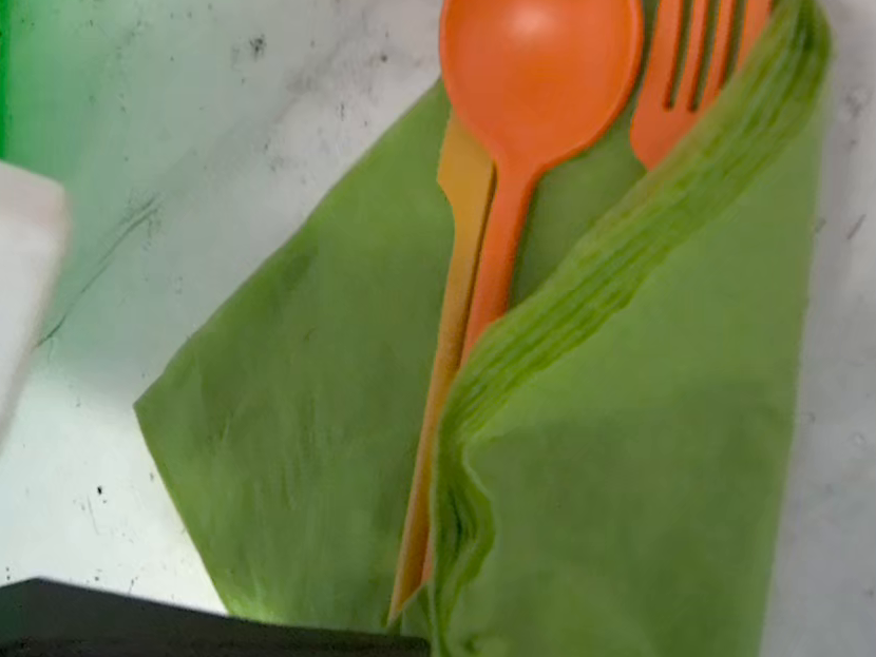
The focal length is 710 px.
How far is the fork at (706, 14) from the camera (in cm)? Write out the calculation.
Real span ≈ 2.0 cm
Endpoints: (656, 6), (764, 25)
Span in the image = √((764 − 656)² + (25 − 6)²) = 110 px
Depth = focal length × real span ÷ span in the image = 710 × 2.0 ÷ 110 = 12.9 cm
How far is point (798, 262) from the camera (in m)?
0.120
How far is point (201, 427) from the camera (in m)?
0.208
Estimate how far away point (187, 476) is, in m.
0.210
